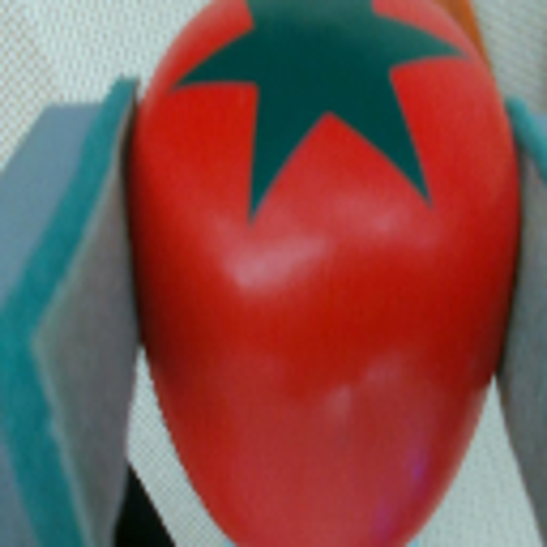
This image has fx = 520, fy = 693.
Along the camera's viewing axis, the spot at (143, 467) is 178 millimetres out.
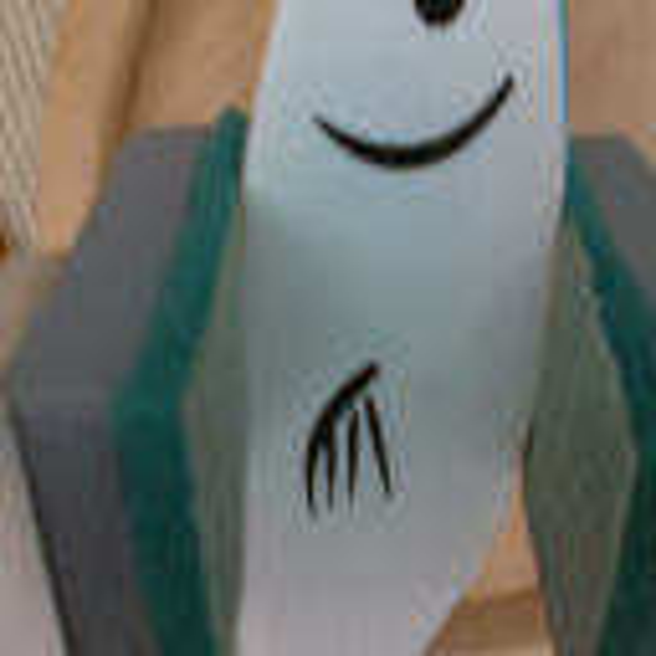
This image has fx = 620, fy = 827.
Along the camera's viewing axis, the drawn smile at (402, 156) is 69 millimetres out.
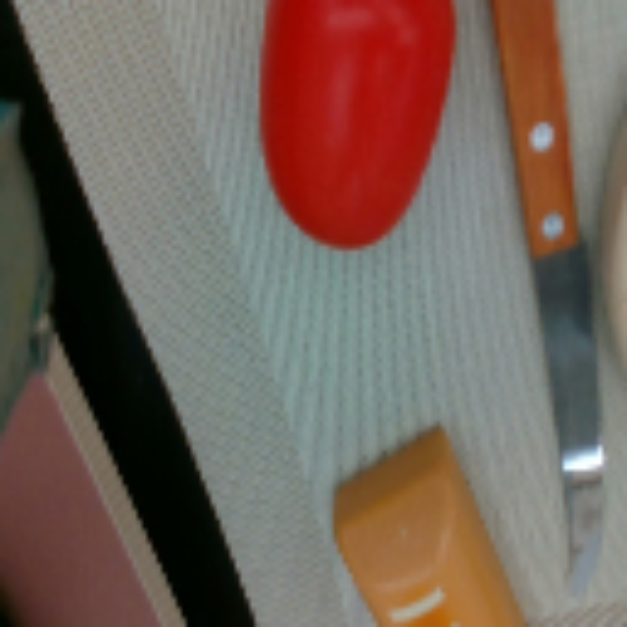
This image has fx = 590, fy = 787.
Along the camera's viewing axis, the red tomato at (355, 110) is 153 millimetres out.
